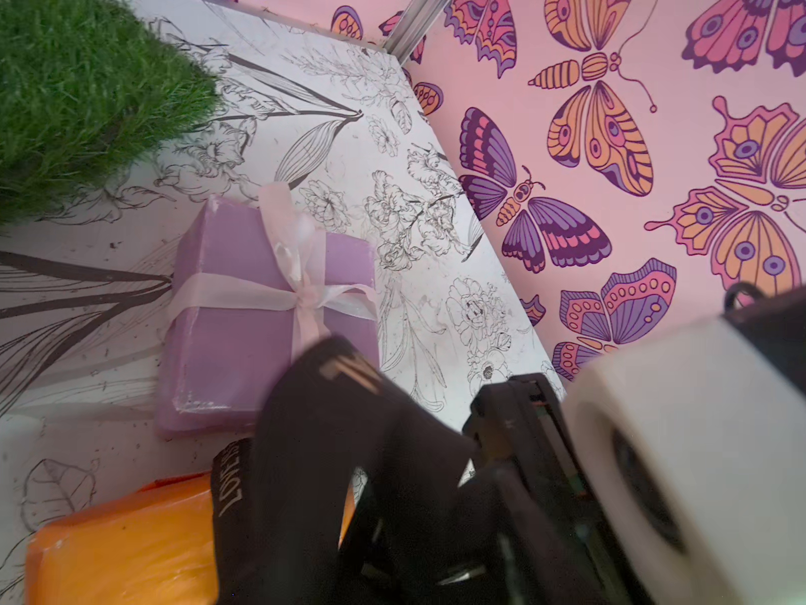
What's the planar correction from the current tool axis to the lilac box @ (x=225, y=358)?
0.107 m left / 0.027 m down.
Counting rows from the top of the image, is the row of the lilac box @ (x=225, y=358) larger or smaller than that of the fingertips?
Smaller.
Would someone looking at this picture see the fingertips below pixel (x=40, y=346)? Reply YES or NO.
YES.
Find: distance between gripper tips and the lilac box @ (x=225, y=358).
About 0.145 m.
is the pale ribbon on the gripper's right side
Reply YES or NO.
NO.
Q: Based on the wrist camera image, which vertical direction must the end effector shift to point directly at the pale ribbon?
Up.
